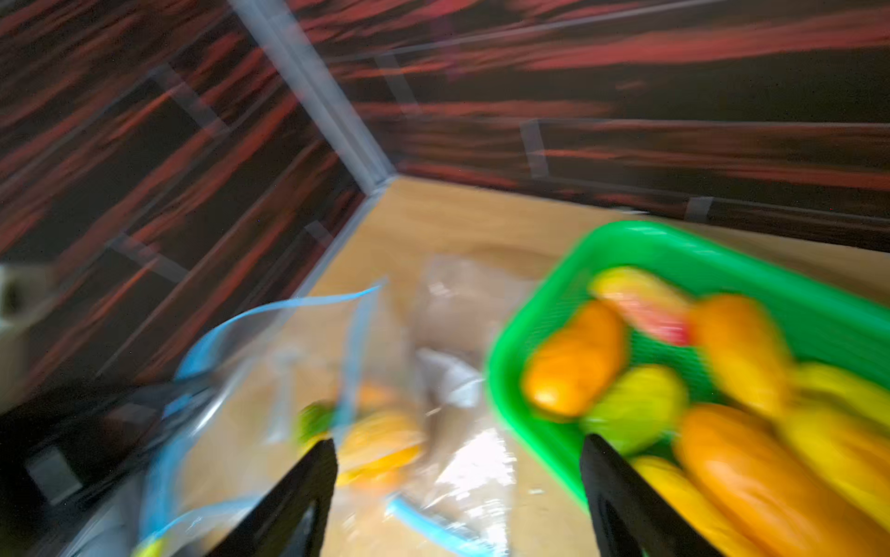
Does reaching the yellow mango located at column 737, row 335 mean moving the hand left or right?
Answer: right
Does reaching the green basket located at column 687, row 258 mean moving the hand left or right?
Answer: right
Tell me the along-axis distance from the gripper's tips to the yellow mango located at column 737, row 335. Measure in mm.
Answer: roughly 171 millimetres
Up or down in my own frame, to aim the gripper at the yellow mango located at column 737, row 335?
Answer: down
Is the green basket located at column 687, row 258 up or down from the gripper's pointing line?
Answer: down
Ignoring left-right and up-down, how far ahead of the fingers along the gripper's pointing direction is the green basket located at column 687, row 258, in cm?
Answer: roughly 24.1 centimetres
